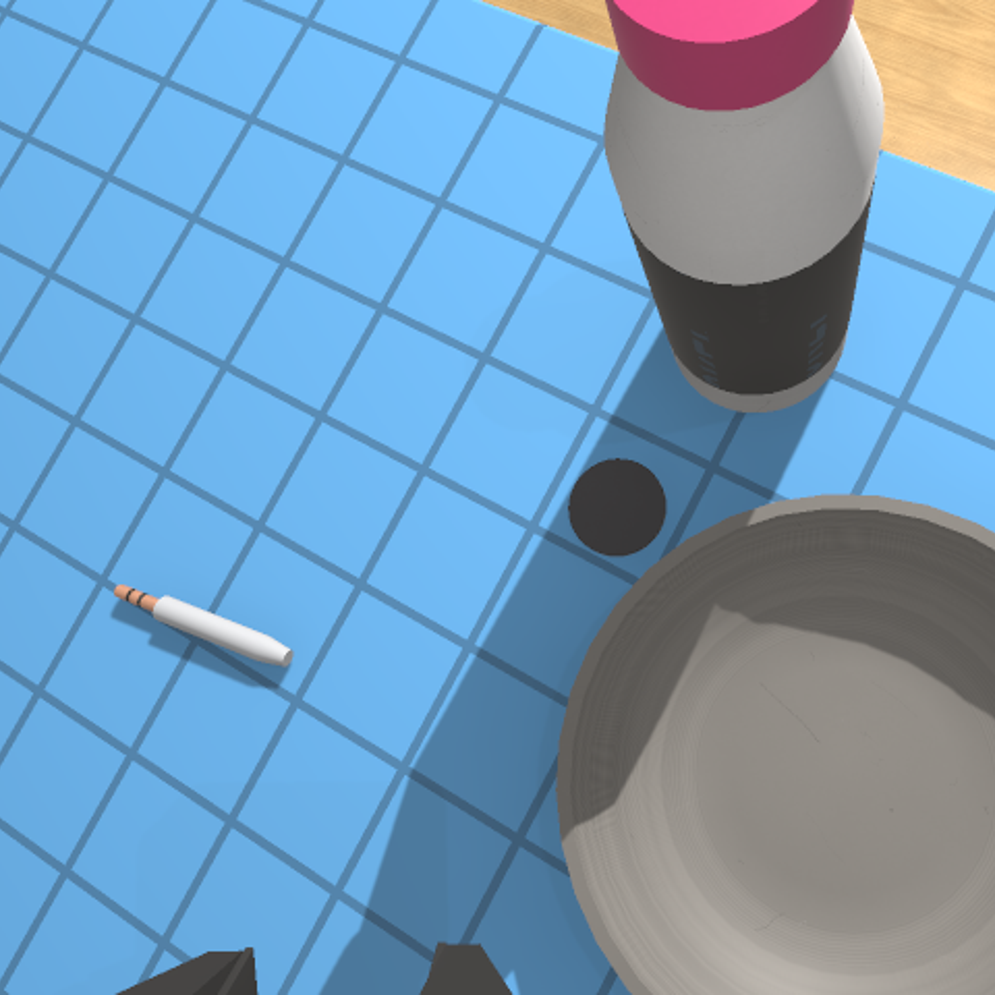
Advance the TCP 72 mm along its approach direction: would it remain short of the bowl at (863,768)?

yes

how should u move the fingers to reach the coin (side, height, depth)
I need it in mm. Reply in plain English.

29 mm to the right, 26 mm up and 136 mm forward in the hand's frame.

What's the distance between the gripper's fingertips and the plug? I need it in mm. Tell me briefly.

About 157 mm straight-line.

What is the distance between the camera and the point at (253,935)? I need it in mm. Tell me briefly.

About 226 mm.

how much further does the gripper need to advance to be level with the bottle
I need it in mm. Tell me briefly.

Around 46 mm to go.

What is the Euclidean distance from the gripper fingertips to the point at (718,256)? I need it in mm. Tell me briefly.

Roughly 105 mm.

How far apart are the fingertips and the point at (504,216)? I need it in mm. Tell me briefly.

Distance is 194 mm.

